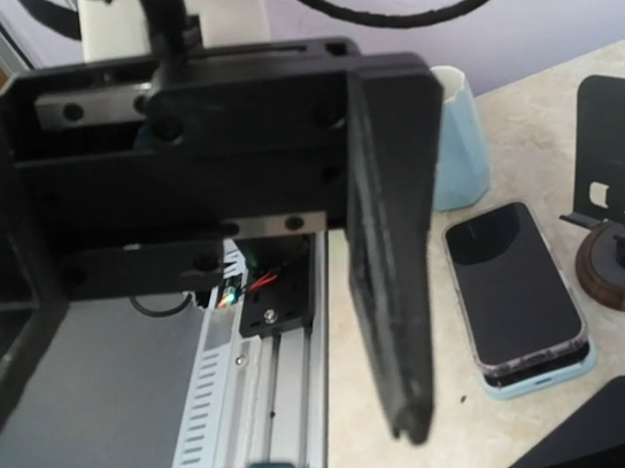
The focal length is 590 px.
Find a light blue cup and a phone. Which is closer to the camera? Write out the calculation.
Light blue cup: pixel (464, 170), depth ≈ 48.2 cm
Phone: pixel (525, 321), depth ≈ 35.7 cm
Comparison: 35.7 < 48.2
Closer to the camera: phone
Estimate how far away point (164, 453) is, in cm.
45.2
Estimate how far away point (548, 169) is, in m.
0.49
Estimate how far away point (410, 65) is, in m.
0.13
